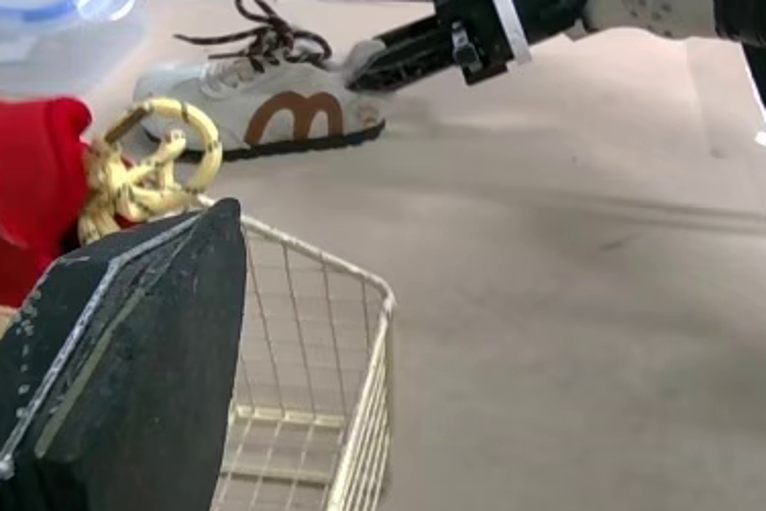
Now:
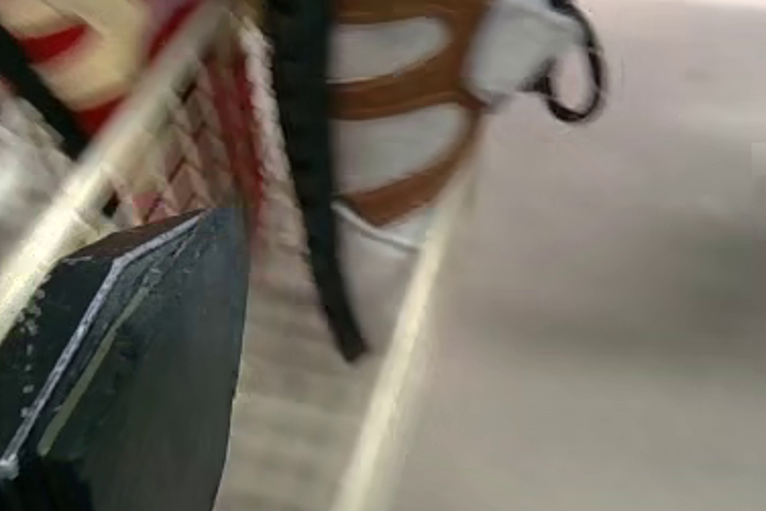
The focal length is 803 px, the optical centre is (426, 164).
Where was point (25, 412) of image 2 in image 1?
on the gripper
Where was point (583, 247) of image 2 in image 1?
[507, 450]
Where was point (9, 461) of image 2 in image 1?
on the gripper
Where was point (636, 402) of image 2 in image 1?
out of view
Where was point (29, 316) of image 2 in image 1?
on the gripper
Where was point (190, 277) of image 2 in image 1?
on the gripper
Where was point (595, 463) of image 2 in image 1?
out of view
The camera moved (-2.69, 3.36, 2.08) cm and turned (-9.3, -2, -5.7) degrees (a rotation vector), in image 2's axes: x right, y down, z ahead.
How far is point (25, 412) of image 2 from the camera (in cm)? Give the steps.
Match in image 1: it moves with the camera, so can't triangulate
Estimated depth ≈ 5.8 cm
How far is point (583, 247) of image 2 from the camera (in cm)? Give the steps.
Match in image 1: (507, 450)
Lens distortion: small
With the camera's turn undone = (507, 450) rotated by (9.3, 2, 5.7) degrees = (510, 318)
Shift in x = 510 - 583 = -73 px
Pixels from centre = 510 - 426 = 84 px
Depth = (focal length * move right - pixels from centre * move ahead) / shift = (803 * (-2.69) - 84 * 2.08) / (-73) = (-2160.07 - 174.72) / (-73) = -2334.79 / (-73) = 32.0 cm
